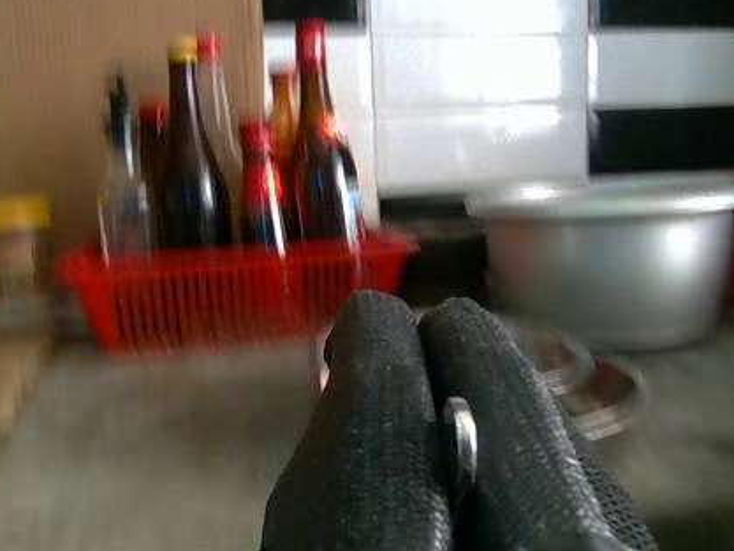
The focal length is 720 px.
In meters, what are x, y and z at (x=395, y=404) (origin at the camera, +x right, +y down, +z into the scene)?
(0.003, 0.012, 0.068)

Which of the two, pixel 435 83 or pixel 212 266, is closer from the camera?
pixel 212 266

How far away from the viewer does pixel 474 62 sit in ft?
2.87

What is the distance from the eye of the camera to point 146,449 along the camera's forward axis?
414 mm

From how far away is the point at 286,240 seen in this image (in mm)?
652

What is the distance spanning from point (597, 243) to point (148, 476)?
35.9 centimetres

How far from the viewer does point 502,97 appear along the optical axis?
0.89 metres

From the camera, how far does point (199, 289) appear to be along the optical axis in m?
0.60

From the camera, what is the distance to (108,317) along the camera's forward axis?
591 mm

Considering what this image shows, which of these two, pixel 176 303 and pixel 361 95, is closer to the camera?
pixel 176 303

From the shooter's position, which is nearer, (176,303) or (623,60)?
(176,303)

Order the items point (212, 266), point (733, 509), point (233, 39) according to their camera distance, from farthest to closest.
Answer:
point (233, 39), point (212, 266), point (733, 509)

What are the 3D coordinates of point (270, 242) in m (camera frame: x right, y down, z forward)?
(-0.087, -0.030, 0.642)

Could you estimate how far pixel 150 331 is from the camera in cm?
60.8

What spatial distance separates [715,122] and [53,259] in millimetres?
835

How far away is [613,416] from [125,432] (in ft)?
0.94

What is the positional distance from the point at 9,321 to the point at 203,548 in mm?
486

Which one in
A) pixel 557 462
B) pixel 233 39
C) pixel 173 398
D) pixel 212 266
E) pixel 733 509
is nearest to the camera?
pixel 557 462

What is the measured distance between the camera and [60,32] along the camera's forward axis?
750 mm

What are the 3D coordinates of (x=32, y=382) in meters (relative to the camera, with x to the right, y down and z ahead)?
(-0.258, 0.083, 0.546)

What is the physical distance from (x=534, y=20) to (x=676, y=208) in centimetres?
44.8

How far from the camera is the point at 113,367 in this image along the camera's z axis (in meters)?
0.58

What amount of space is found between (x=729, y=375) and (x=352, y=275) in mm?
303
